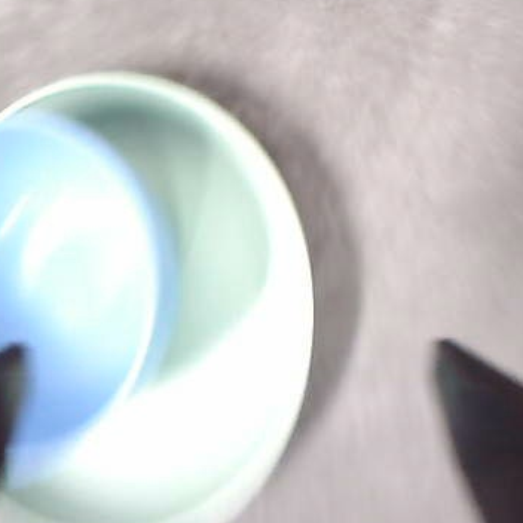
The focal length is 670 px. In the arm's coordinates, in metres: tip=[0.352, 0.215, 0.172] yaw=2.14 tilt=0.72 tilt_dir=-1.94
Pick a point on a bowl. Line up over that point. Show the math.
Bowl: pixel (17, 254)
Where the gripper would land: (405, 348)
Gap right in the image ≈ -0.163 m
Gap up in the image ≈ 0.039 m
Image right, in the arm's axes = (cos(yaw), sin(yaw)) = (cos(2.14), sin(2.14)) = (-0.539, 0.842)
Image up, in the arm's axes = (-sin(yaw), cos(yaw)) = (-0.842, -0.539)
Move = gap right × image right + gap up × image up = -0.163 × (-0.539, 0.842) + 0.039 × (-0.842, -0.539) = (0.055, -0.158) m
Goal = tip + move = (0.352, 0.215) + (0.055, -0.158) = (0.407, 0.057) m
Distance to move = √(0.055² + (-0.158)²) = 0.167 m
Lined up before the move (within 0.02 m)? 0.167 ≥ 0.02, so no
